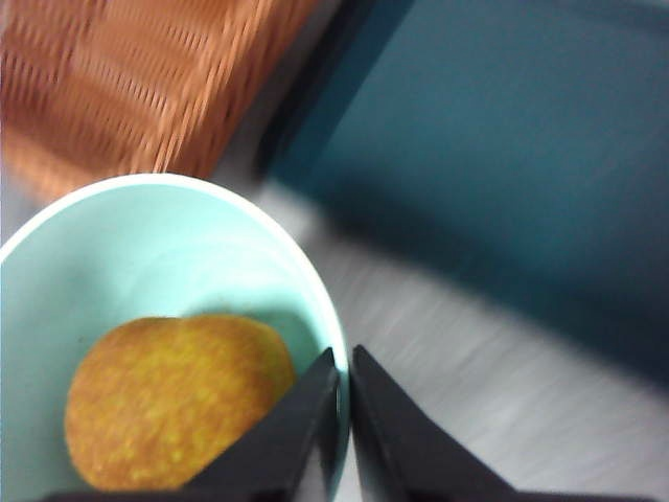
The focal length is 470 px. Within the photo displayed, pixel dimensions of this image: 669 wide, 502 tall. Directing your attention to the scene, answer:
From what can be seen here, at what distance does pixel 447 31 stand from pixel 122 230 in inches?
7.54

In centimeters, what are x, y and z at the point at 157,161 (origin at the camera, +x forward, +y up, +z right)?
(20.5, 3.8, -8.0)

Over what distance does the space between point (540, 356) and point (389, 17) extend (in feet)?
0.624

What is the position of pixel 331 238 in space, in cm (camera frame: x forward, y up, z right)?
(23.8, 0.5, -0.6)

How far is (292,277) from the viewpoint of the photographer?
0.467 ft

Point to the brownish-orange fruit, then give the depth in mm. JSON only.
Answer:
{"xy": [178, 397], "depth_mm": 124}

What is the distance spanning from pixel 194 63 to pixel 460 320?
214 mm

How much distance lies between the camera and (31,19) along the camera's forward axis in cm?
29.7

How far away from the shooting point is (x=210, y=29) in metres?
0.287

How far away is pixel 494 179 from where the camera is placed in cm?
21.9

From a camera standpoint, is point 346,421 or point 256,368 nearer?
point 346,421

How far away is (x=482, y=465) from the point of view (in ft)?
0.235

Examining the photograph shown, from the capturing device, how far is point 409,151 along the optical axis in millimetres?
235

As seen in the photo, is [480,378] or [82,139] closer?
[480,378]

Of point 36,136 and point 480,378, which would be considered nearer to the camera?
point 480,378

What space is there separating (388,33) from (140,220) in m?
0.179

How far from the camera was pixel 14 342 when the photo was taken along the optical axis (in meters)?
0.140

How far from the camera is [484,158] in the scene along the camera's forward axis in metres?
0.223
